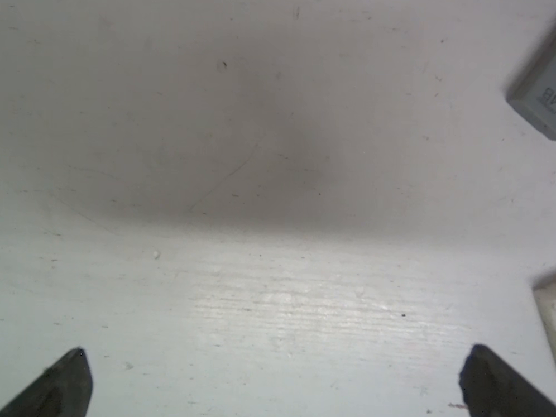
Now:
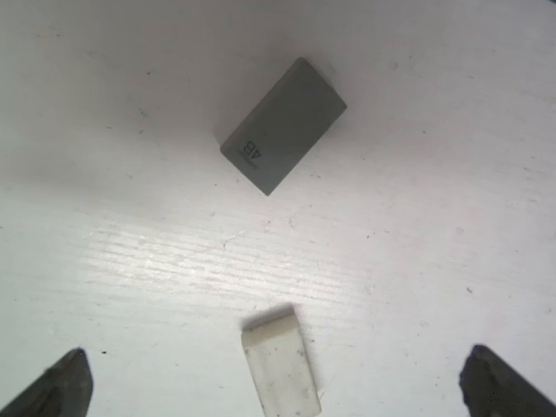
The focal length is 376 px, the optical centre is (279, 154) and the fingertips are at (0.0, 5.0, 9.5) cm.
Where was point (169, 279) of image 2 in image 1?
[462, 238]
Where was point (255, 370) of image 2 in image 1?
out of view
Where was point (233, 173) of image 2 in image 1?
[520, 126]
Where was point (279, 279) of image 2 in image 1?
out of view
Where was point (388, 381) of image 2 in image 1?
out of view
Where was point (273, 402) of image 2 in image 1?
out of view
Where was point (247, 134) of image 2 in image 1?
[539, 84]
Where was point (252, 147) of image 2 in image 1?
[550, 93]
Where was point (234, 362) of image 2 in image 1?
[526, 324]
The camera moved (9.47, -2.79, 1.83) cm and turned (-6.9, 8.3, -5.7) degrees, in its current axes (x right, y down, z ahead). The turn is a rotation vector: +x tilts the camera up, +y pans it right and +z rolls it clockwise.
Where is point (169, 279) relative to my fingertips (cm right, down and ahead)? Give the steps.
Match in image 1: (462, 238)
Lens distortion: small
Without the rotation = (462, 238) rotated by (6.9, -8.3, 5.7) degrees = (389, 202)
Disparity in x = 389 - 169 = 220 px
Pixels from centre = 389 - 279 = 110 px
Depth = (focal length · move right - pixels from centre · move ahead) / disparity = (376 · 9.47 - 110 · 1.83) / 220 = (3560.72 - 201.3) / 220 = 3359.42 / 220 = 15.3 cm
Right of the camera ≈ -4.5 cm
Down from the camera ≈ 4.8 cm
Offset = (right, down, depth) - fingertips = (-4.5, 4.8, 15.3) - (0.0, 5.0, 9.5) = (-4.5, -0.2, 5.8) cm
Is that point where the fingertips would close? no
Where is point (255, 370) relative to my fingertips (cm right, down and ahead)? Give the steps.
Match in image 1: out of view, so can't triangulate
Estimated depth ≈ 15.7 cm
Right of the camera ≈ -1.0 cm
Down from the camera ≈ 8.5 cm
Offset = (right, down, depth) - fingertips = (-1.0, 8.5, 15.7) - (0.0, 5.0, 9.5) = (-1.0, 3.5, 6.2) cm
Is that point where the fingertips would close? no
